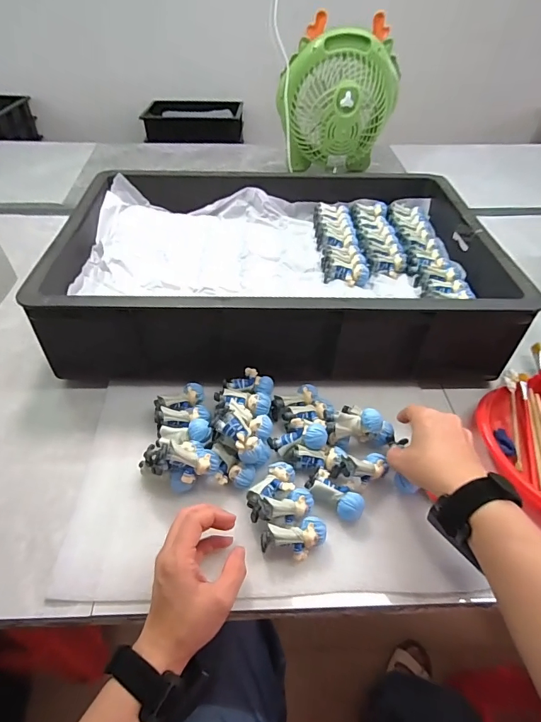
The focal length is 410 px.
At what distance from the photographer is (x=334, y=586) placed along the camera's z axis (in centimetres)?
35.6

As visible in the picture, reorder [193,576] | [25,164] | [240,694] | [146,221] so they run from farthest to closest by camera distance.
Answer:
1. [25,164]
2. [146,221]
3. [240,694]
4. [193,576]

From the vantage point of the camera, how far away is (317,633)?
0.930m

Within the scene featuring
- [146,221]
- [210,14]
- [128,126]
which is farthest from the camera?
[128,126]

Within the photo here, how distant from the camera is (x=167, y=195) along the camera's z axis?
79.1cm

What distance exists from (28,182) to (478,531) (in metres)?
1.200

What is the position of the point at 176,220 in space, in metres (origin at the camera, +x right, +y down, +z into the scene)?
(-0.160, -0.227, 0.733)

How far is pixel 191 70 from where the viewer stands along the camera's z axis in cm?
218.1

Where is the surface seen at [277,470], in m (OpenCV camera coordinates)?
(0.007, 0.115, 0.413)

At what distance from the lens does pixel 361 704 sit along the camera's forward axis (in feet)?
2.730

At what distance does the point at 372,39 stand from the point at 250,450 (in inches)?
35.52

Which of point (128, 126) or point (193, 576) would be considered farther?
point (128, 126)

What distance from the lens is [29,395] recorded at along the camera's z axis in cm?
52.6

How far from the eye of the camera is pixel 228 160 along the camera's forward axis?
3.808ft

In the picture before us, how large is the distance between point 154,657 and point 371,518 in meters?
0.237

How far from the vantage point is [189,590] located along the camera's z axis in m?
0.297

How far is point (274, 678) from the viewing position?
0.479 metres

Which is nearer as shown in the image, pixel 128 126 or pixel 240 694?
pixel 240 694

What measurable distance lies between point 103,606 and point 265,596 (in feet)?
0.474

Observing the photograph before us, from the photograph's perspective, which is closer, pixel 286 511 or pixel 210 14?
pixel 286 511

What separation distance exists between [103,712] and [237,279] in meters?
0.521

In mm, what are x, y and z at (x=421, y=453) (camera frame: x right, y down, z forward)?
(131, 83, 358)

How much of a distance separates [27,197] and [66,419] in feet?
2.452
